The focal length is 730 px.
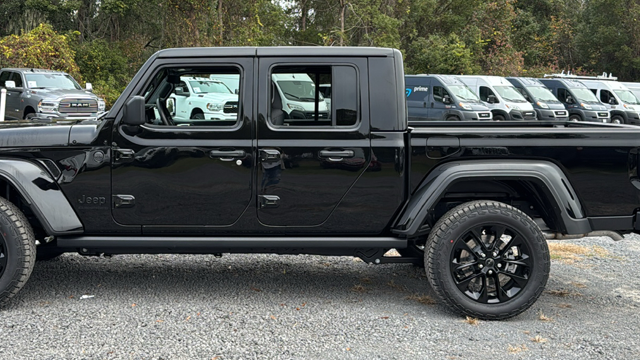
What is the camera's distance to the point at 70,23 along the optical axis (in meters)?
35.3

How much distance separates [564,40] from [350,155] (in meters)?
49.2

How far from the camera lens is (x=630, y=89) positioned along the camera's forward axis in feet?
107

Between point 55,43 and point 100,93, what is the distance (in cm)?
598

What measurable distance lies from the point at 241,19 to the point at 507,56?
632 inches

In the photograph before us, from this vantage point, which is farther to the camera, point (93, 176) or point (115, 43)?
point (115, 43)

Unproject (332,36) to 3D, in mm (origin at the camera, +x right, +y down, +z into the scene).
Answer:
(649, -7832, 39991)

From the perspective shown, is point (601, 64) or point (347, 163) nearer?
point (347, 163)

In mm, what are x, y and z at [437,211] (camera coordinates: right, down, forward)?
(917, 247, 5825)

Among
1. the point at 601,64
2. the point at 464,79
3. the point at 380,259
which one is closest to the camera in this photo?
the point at 380,259

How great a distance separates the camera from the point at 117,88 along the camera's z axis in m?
34.4

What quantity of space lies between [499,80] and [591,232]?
75.0ft

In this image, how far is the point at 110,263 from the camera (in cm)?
676

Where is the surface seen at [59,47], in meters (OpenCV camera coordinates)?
(-9.75, -4.94, 26.82)

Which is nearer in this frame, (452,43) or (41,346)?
(41,346)

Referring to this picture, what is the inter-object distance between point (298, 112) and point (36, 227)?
2219 mm

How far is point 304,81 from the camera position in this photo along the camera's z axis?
540 cm

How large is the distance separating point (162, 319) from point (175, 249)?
0.50 meters

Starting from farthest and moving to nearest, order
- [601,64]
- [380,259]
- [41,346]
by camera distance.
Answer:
[601,64]
[380,259]
[41,346]

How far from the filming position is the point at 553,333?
519 cm

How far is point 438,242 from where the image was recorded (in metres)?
5.22

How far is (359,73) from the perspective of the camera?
5.39 meters

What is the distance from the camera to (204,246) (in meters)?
5.28
